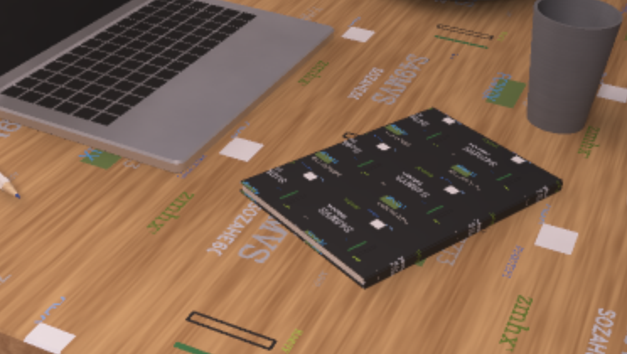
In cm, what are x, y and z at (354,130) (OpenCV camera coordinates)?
(3.6, -4.0, 83.3)

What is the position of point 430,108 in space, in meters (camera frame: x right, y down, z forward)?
(0.103, -0.060, 0.854)

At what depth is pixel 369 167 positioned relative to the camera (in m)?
0.767

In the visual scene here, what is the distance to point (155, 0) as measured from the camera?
1.014m

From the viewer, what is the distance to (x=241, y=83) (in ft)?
2.852

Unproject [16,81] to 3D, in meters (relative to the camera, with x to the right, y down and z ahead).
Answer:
(-0.263, -0.084, 0.850)

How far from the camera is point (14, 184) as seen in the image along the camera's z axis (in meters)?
0.737

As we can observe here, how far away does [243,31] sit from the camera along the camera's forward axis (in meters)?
0.964

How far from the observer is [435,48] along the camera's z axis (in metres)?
0.982

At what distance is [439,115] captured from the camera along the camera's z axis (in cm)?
84.4

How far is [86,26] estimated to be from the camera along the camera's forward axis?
933mm

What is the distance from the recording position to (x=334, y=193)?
73.4 cm
